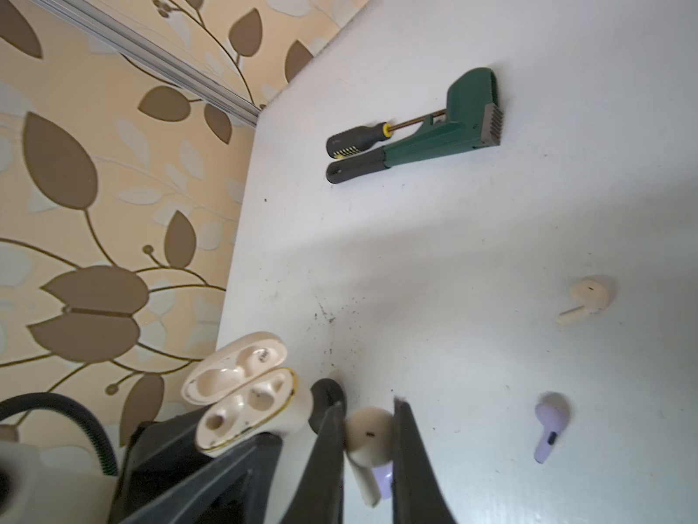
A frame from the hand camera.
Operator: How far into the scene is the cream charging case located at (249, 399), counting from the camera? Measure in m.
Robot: about 0.144 meters
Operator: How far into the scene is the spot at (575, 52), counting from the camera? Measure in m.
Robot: about 0.199 meters
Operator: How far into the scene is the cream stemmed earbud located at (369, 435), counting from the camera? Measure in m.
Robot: about 0.096 meters
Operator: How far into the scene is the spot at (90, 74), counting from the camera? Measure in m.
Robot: about 0.546 meters
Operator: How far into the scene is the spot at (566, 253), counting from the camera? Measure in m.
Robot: about 0.179 meters
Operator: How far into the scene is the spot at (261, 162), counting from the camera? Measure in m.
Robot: about 0.614 meters
